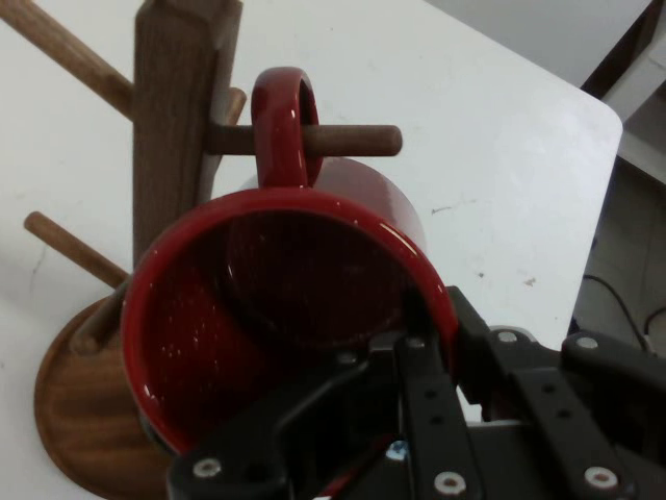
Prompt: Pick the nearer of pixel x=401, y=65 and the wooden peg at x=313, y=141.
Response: wooden peg at x=313, y=141

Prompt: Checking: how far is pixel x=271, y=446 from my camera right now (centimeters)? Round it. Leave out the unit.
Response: 11

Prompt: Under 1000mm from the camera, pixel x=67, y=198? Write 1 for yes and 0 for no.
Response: 1

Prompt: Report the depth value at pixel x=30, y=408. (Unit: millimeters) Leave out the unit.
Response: 385

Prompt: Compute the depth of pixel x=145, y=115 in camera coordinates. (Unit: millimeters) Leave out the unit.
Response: 177

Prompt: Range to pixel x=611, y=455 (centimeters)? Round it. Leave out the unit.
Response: 10

